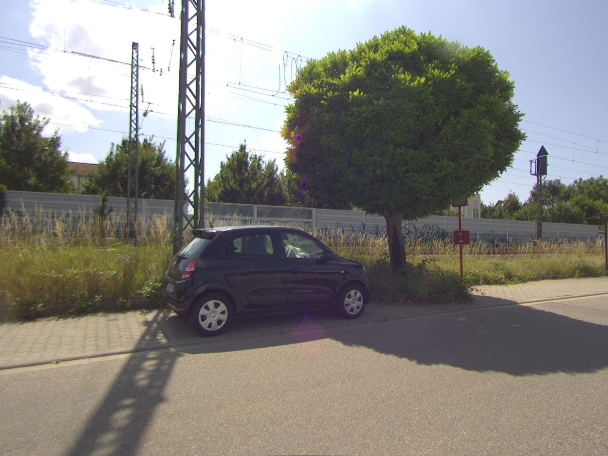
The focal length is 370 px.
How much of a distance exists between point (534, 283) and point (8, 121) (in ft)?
97.9

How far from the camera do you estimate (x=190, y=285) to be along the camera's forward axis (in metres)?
5.14

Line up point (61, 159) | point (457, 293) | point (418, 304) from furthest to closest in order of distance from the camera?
1. point (61, 159)
2. point (457, 293)
3. point (418, 304)

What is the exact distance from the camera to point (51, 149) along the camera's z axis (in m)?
24.7

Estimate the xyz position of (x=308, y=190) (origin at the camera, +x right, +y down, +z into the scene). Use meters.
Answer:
(0.13, -0.96, 10.00)

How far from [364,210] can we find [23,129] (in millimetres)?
24703

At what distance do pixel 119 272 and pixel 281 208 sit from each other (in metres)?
25.1

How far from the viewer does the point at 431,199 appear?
334 inches

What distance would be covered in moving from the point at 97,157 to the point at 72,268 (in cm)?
2291

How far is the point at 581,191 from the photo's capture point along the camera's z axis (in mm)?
70301

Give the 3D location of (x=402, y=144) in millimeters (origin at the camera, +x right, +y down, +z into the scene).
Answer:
(2007, -1638, 7598)

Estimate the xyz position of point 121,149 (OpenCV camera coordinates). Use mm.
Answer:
(-12347, -5088, 25480)

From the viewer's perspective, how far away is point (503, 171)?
8.46m

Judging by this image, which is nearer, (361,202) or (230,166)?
(361,202)

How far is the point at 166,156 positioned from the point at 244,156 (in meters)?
6.07

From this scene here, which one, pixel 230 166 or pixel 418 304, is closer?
pixel 418 304

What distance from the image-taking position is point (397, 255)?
9.10m

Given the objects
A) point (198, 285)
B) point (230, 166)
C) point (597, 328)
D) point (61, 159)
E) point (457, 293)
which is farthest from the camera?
point (230, 166)

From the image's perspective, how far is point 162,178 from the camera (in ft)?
89.6

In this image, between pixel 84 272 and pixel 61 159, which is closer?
pixel 84 272

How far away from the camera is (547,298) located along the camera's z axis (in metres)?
9.18

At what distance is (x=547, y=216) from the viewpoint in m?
55.9

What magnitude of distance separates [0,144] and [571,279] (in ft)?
101
